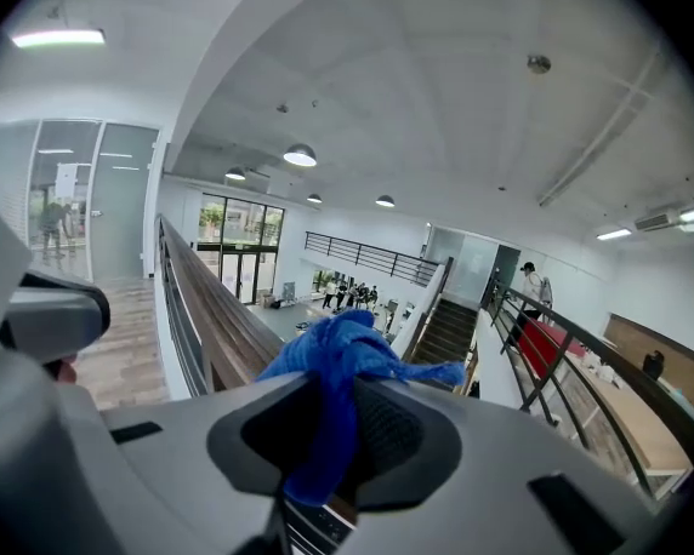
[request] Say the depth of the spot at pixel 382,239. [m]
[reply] 6.97
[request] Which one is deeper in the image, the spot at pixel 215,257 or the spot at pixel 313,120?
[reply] spot at pixel 215,257
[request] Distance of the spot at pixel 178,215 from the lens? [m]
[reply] 4.34
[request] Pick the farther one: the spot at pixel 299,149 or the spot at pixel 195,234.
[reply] spot at pixel 195,234
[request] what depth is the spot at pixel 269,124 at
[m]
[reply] 3.28
